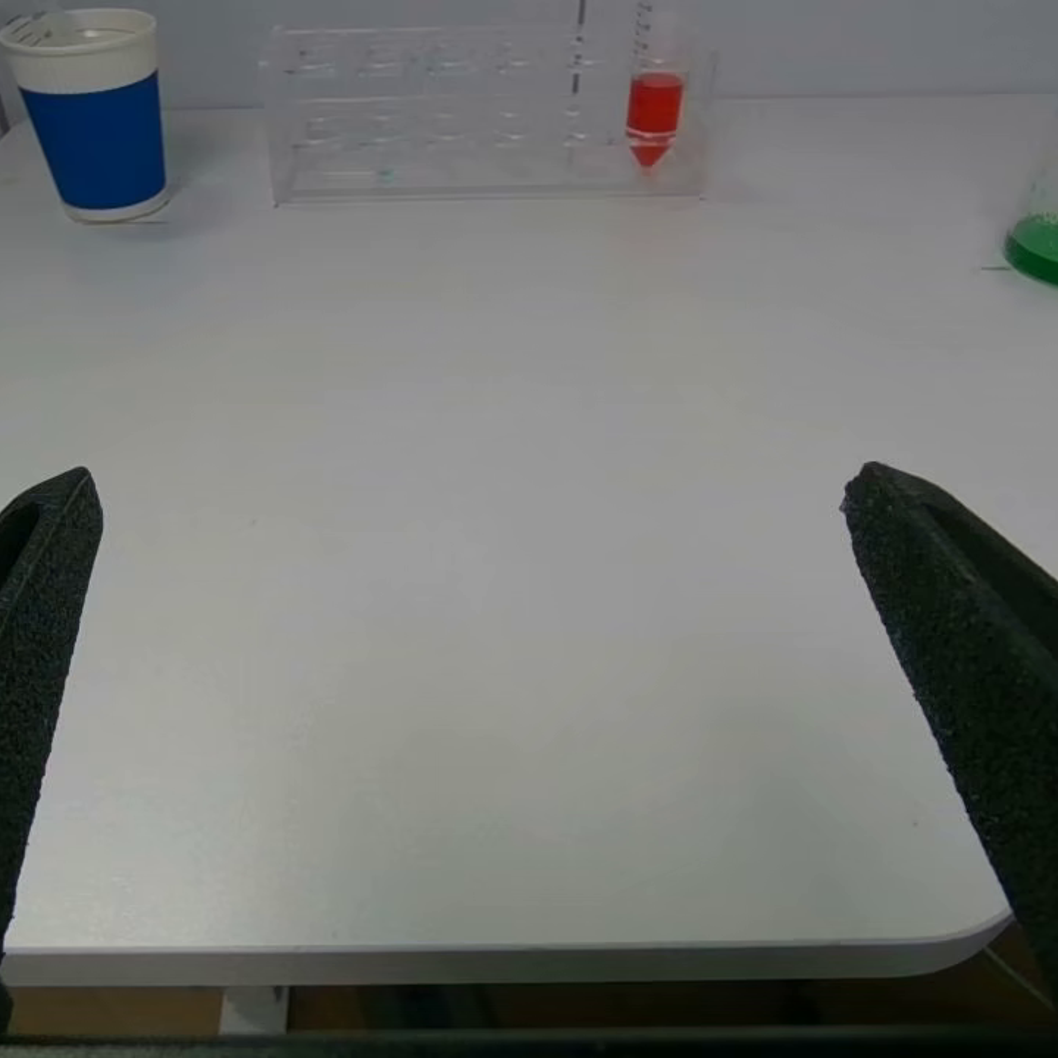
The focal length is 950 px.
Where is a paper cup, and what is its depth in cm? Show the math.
Pixel: (87, 78)
Edges: (33, 120), (159, 110)
Apparent size = √((159 - 33)² + (120 - 110)²) = 126 px
Physical size ≈ 6.4 cm
Distance = focal length × physical size / apparent size = 950 × 6.4 / 126 = 48.3 cm
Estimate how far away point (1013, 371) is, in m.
0.384
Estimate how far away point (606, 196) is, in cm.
52.8
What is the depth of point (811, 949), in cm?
21.2
